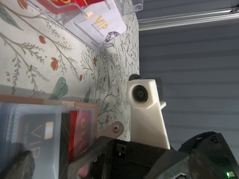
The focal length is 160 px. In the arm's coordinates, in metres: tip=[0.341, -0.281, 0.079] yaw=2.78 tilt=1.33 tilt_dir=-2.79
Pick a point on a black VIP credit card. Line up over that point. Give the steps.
Black VIP credit card: at (41, 135)
Going straight down, the gripper lands at: (40, 154)
Error right in the image ≈ -0.002 m
Error up in the image ≈ 0.011 m
Image right, in the arm's axes = (cos(yaw), sin(yaw)) = (cos(2.78), sin(2.78)) = (-0.935, 0.354)
Image up, in the arm's axes = (-sin(yaw), cos(yaw)) = (-0.354, -0.935)
Move = error right × image right + error up × image up = -0.002 × (-0.935, 0.354) + 0.011 × (-0.354, -0.935) = (-0.002, -0.011) m
Goal = tip + move = (0.341, -0.281) + (-0.002, -0.011) = (0.339, -0.292) m
Distance to move = √((-0.002)² + (-0.011)²) = 0.011 m
Lined up already (within 0.02 m)? 0.011 < 0.02, so yes
